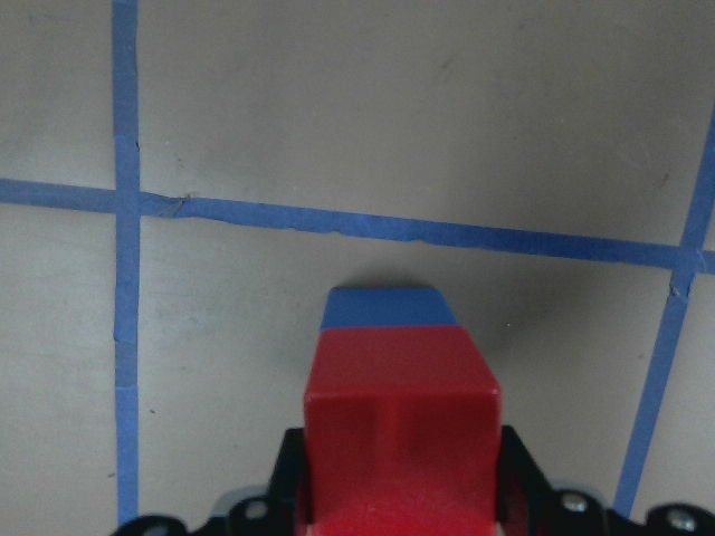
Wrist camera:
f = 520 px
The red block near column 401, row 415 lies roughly 3.4 centimetres from the fingertips.
